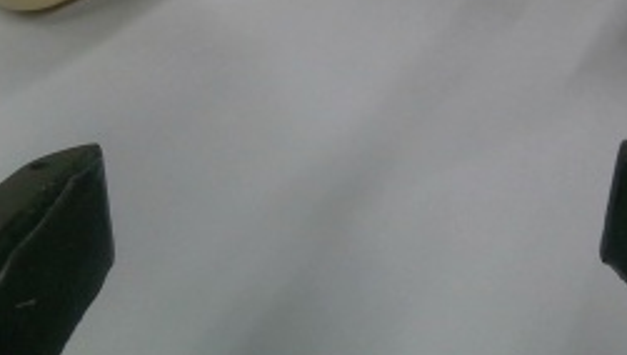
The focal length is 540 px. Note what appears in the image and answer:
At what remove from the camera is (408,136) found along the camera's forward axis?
20.6cm

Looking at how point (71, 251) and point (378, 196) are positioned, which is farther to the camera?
point (378, 196)

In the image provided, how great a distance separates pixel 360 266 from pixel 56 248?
0.113 m

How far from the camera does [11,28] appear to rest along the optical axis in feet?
0.724

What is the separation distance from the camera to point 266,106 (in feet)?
0.685

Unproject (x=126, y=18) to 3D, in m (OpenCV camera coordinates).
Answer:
(-0.082, -0.069, 0.229)

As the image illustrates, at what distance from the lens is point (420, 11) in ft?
0.809

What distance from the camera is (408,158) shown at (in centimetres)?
20.0

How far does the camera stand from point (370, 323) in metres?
0.166

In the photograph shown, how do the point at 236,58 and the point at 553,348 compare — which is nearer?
the point at 553,348

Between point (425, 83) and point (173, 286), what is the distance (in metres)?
0.126

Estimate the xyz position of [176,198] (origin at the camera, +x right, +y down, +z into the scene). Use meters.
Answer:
(-0.046, 0.007, 0.184)

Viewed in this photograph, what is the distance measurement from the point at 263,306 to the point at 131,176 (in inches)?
2.57

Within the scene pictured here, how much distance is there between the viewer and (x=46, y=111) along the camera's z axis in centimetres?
19.9

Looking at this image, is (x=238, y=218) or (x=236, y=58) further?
(x=236, y=58)

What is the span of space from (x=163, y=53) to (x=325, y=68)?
0.068m

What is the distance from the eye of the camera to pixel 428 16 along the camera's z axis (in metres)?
0.245

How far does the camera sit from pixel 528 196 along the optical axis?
0.196 m

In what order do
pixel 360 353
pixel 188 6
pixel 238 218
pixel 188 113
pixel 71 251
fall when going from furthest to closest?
pixel 188 6
pixel 188 113
pixel 238 218
pixel 360 353
pixel 71 251

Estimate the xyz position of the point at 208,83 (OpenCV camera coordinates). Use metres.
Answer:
(-0.042, -0.037, 0.213)

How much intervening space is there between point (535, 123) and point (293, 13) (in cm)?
11.3

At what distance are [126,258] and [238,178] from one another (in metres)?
0.045

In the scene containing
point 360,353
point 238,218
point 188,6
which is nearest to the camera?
point 360,353
